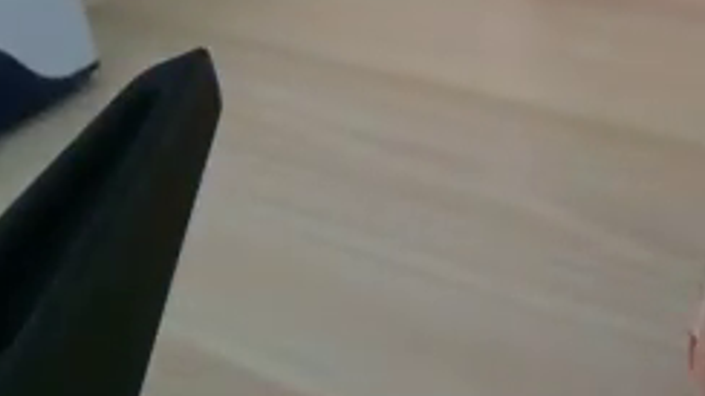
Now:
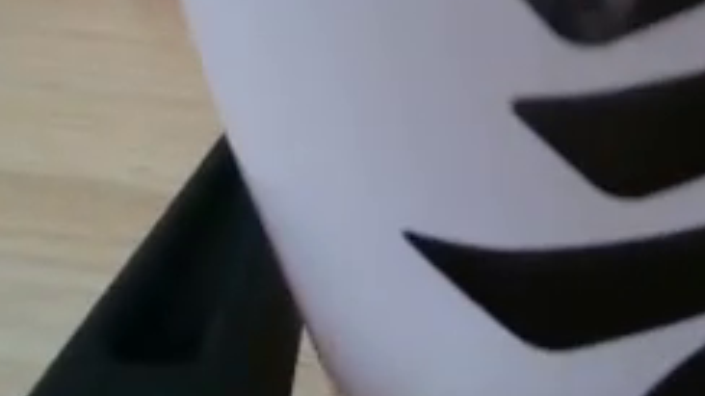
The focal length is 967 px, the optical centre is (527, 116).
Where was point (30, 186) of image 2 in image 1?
[469, 98]
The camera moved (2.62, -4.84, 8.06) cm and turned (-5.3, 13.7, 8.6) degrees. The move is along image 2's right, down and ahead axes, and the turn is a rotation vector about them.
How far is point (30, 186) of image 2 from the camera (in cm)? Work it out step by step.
Match in image 1: (469, 98)
Lens distortion: small
Without the rotation = (469, 98) rotated by (5.3, -13.7, -8.6) degrees = (219, 33)
Shift in x = 219 - 30 = 189 px
Pixels from centre = 219 - 527 = -308 px
Depth = (focal length * move right - pixels from centre * move ahead) / shift = (967 * 2.62 - (-308) * 8.06) / 189 = (2533.54 - (-2482.48)) / 189 = 5016.02 / 189 = 26.5 cm
